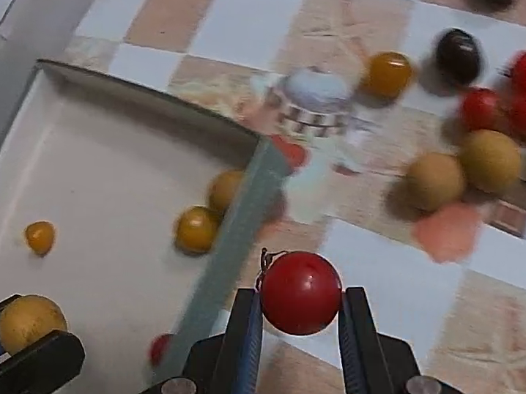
(1) How far away does the yellowish speckled fruit seen at (x=29, y=316) sit from the point where this was shot?
Options: 4.2 cm | 7.4 cm | 23.0 cm | 13.1 cm
Solution: 13.1 cm
(2) Judging by the image, how wide do you think the red cherry tomato seen at (x=298, y=286) is?
Solution: 2.2 cm
(3) Could you estimate how far the red cherry tomato seen at (x=298, y=286) is from the camera?
Options: 6.8 cm | 11.6 cm
Solution: 11.6 cm
